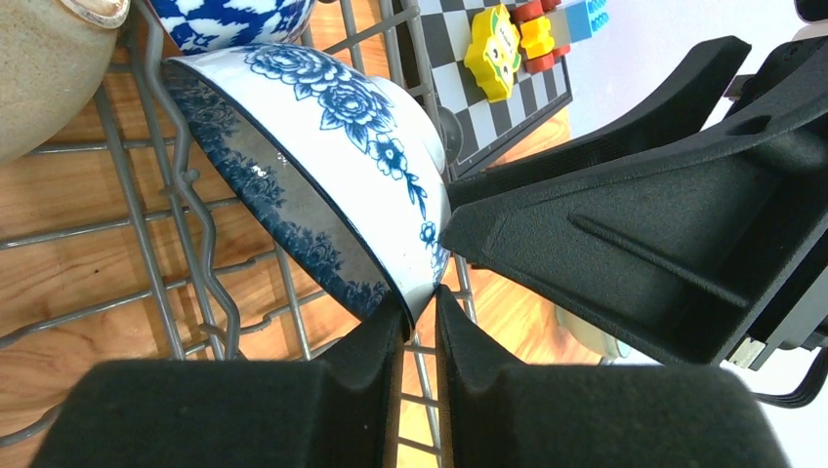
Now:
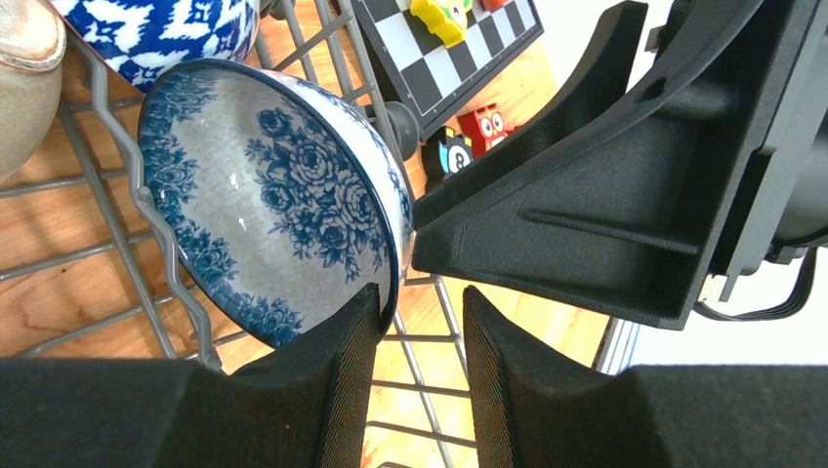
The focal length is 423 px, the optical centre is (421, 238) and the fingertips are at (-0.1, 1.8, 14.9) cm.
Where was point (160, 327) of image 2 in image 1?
[169, 316]
